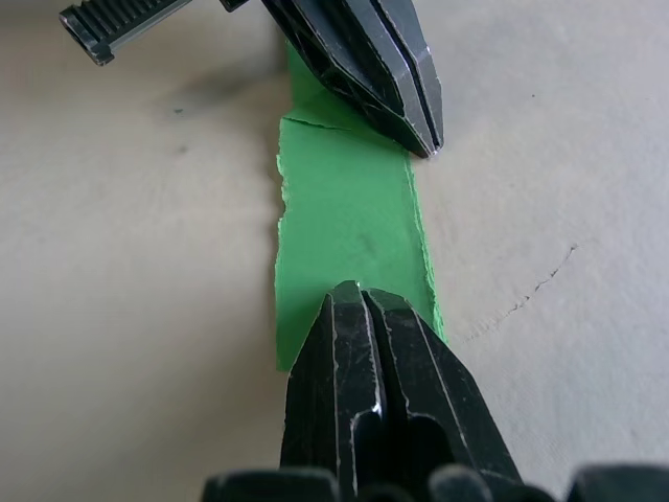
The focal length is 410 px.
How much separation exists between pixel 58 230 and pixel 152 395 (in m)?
0.054

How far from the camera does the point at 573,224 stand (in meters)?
0.122

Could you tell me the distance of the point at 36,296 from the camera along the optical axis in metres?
0.104

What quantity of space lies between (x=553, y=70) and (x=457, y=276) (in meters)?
0.093

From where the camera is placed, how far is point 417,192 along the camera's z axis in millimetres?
123

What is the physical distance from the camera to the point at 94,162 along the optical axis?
0.119 m

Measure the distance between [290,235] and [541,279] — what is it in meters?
0.071

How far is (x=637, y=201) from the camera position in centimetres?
12.6

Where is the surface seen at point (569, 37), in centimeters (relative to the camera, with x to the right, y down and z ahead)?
(9.1, -8.2, 15.6)

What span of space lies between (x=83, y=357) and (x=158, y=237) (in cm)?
3.4

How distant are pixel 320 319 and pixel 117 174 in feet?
0.261

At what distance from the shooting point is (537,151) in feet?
0.436

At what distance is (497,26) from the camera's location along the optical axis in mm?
157

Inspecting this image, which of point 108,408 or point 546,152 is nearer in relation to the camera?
point 108,408

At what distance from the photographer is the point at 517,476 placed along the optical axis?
0.178 feet

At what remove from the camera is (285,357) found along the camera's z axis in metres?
0.100

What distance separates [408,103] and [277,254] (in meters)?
0.057

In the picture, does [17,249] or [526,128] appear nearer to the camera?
[17,249]

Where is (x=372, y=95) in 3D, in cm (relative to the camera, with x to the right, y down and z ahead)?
(1.1, -4.4, 11.6)

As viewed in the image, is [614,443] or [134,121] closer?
[614,443]

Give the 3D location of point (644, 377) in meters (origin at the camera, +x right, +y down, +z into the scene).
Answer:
(0.079, 0.033, 0.103)
